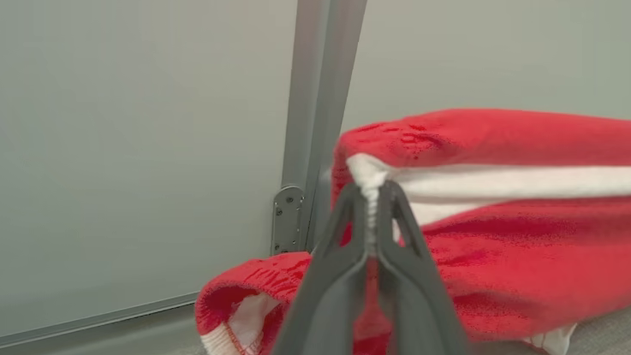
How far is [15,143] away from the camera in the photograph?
354mm

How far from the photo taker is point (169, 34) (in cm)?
32.9

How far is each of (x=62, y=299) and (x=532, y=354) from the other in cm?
46.2

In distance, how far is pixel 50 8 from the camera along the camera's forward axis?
0.297 m

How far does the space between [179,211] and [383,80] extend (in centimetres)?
25.1

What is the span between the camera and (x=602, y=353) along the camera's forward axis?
0.222 metres

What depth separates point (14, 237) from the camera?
409mm

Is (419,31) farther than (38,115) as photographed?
Yes

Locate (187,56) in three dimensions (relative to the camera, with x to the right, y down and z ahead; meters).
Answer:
(-0.101, -0.099, 0.344)

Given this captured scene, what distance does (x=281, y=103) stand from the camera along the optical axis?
396 millimetres

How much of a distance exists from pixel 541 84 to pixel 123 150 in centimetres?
47.1

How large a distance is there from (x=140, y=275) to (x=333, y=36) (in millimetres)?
336

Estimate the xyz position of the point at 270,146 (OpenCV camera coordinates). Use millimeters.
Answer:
(-42, -33, 425)

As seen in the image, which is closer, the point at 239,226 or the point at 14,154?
the point at 14,154

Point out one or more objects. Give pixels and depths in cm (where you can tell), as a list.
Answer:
- metal post [324, 50]: 37.5 cm
- garment [563, 237]

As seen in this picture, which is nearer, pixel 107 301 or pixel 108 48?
pixel 108 48

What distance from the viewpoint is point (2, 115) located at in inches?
13.25

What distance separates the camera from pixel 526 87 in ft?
1.580
